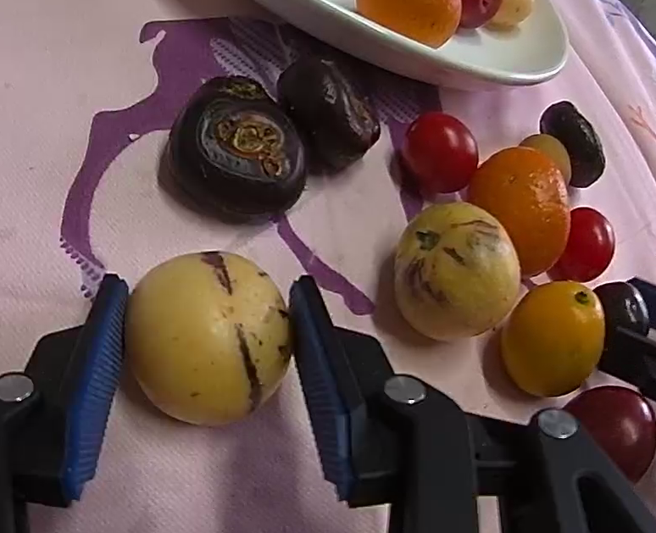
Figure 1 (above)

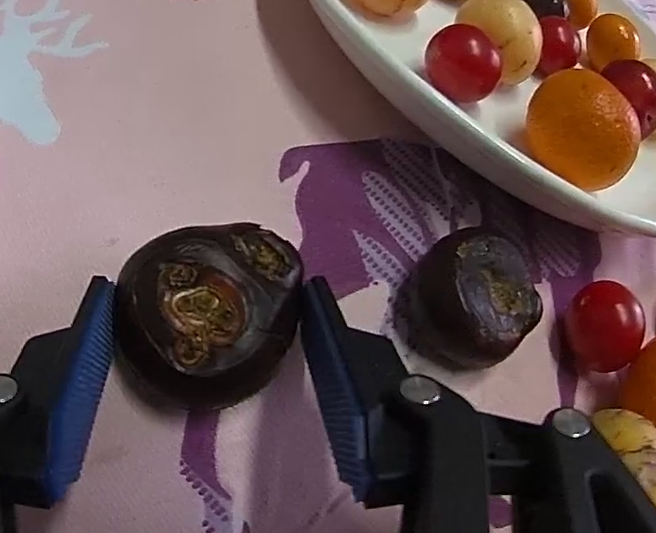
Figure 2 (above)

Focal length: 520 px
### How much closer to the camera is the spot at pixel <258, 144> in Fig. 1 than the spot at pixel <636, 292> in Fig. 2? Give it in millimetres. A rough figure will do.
47

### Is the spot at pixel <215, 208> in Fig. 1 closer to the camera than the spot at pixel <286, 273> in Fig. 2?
no

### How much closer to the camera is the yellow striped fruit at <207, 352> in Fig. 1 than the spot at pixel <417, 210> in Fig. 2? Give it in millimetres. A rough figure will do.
69

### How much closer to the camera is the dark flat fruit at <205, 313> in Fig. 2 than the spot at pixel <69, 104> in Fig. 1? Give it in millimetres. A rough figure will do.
40

